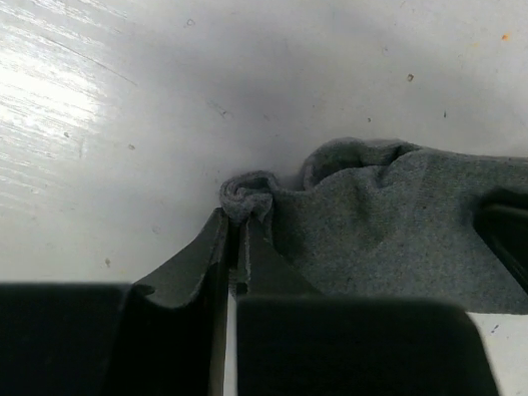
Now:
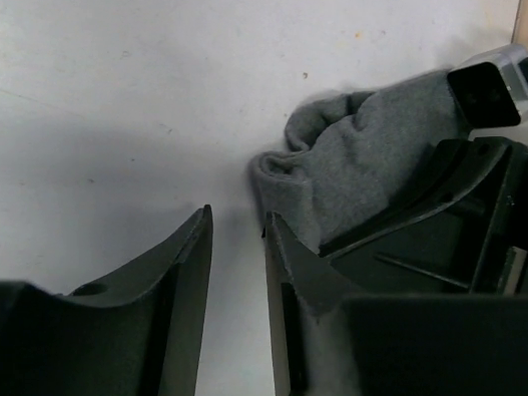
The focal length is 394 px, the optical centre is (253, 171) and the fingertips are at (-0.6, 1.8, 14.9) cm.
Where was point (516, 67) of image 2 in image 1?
out of view
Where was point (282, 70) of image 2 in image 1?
[379, 64]
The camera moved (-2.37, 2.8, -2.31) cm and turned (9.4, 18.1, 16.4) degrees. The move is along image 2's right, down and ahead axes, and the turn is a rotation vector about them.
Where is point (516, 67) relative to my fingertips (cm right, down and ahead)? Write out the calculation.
Same point in image 1: out of view, so can't triangulate
Estimated depth ≈ 21.3 cm
Right of the camera ≈ 14.4 cm
Down from the camera ≈ -5.7 cm
From the fingertips = (right, down, depth) - fingertips = (14.4, -5.7, 21.3) - (-0.6, 1.8, 14.9) = (15.0, -7.5, 6.4) cm
If I closed now, would that point be between the fingertips? no
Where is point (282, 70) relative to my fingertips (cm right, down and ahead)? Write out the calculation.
Same point in image 1: (379, 64)
Lens distortion: small
Without the rotation = (379, 64) rotated by (-9.4, -18.1, -16.4) degrees = (226, 122)
Shift in x = 226 - 282 = -56 px
Pixels from centre = 226 - 253 = -27 px
Depth = (focal length × move right - pixels from centre × move ahead) / shift = (394 × (-2.37) - (-27) × (-2.31)) / (-56) = (-933.78 - 62.37) / (-56) = -996.15 / (-56) = 17.8 cm
Right of the camera = (x - centre x) × depth / focal length = (282 - 253) × 17.8 / 394 = 1.3 cm
Down from the camera = (y - centre y) × depth / focal length = (70 - 171) × 17.8 / 394 = -4.6 cm
From the fingertips = (right, down, depth) - fingertips = (1.3, -4.6, 17.8) - (-0.6, 1.8, 14.9) = (1.9, -6.4, 2.9) cm
If I closed now, would that point be between the fingertips? no
